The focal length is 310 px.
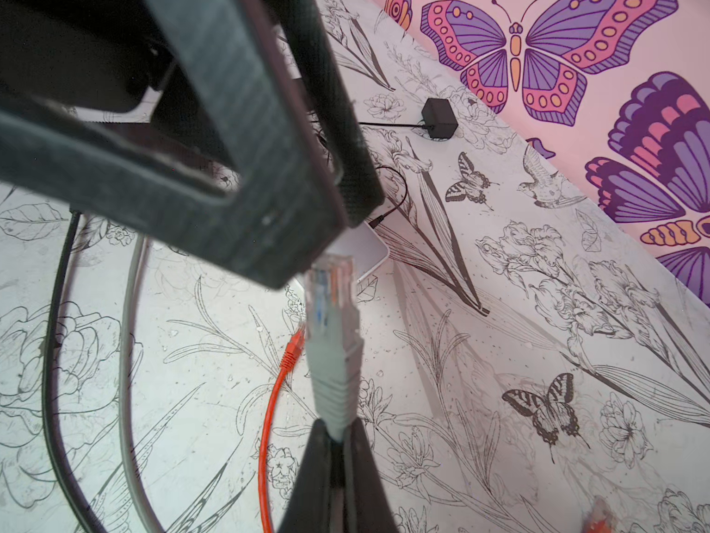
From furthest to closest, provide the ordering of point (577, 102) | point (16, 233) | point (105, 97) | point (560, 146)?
point (560, 146), point (577, 102), point (16, 233), point (105, 97)

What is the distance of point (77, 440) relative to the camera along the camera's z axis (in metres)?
0.224

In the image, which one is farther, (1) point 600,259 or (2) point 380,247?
(1) point 600,259

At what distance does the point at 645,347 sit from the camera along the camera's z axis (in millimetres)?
395

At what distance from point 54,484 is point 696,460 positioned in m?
0.579

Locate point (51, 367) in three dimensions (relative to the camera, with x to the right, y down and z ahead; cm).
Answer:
(-24.5, 7.6, 23.7)

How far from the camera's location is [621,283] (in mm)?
429

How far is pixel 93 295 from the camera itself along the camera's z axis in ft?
0.872

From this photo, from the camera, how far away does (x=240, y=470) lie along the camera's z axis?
24.4cm

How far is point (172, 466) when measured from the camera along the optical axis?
0.233m

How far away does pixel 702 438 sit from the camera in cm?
36.1

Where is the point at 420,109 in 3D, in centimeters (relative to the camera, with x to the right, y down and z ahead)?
(9.8, -22.5, 48.3)

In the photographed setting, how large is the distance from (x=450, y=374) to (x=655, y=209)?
1.242 feet

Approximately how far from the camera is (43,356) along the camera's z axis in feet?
0.783

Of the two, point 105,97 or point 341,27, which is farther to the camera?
point 341,27

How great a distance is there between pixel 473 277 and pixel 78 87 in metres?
0.369

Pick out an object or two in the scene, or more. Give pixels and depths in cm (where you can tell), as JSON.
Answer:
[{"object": "white switch", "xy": [367, 250]}, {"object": "black power adapter", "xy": [439, 118], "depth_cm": 44.3}, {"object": "plug", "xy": [333, 296]}]

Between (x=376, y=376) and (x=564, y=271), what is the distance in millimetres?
285
